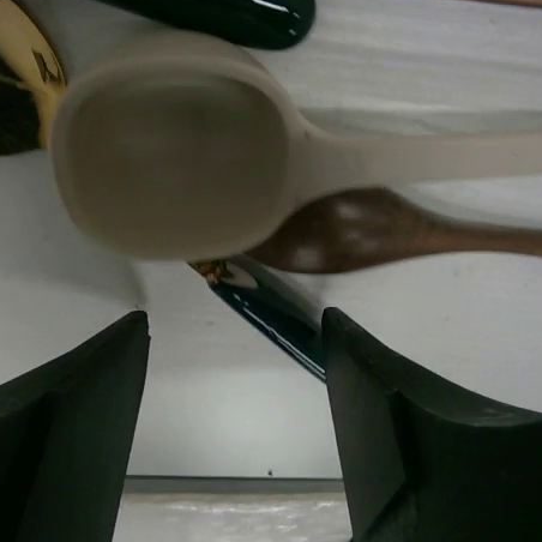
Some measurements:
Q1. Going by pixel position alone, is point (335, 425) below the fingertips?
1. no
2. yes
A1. 2

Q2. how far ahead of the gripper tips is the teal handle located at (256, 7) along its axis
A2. 1.6 cm.

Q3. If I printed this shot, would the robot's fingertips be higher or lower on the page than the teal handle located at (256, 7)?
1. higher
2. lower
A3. 2

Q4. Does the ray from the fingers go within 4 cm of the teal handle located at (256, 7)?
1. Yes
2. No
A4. 2

